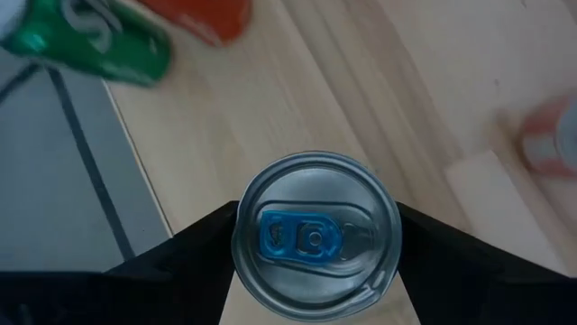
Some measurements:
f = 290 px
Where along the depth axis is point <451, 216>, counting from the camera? 25.2 centimetres.
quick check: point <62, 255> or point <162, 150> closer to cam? Point <162, 150>.
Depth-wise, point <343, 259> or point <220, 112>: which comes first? Point <343, 259>.
